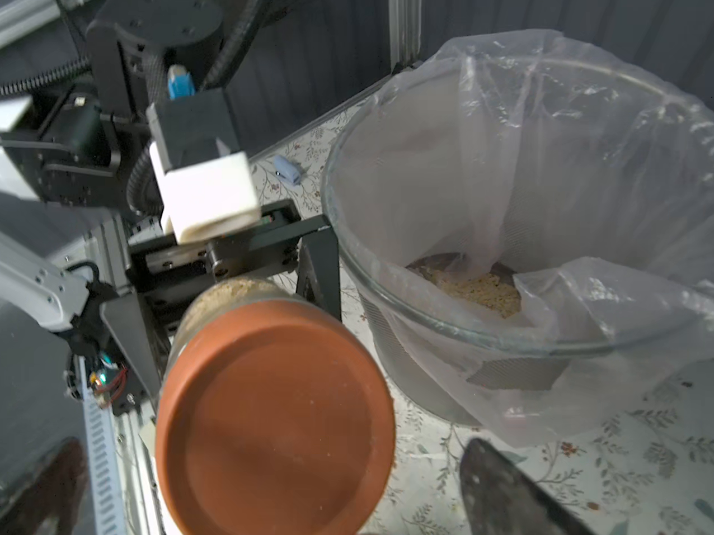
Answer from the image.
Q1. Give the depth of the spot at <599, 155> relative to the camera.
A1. 0.351 m

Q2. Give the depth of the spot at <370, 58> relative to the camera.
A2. 0.848 m

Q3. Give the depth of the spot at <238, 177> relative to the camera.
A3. 0.126 m

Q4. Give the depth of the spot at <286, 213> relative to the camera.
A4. 0.213 m

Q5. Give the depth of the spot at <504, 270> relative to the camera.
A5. 0.529 m

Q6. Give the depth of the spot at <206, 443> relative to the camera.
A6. 0.111 m

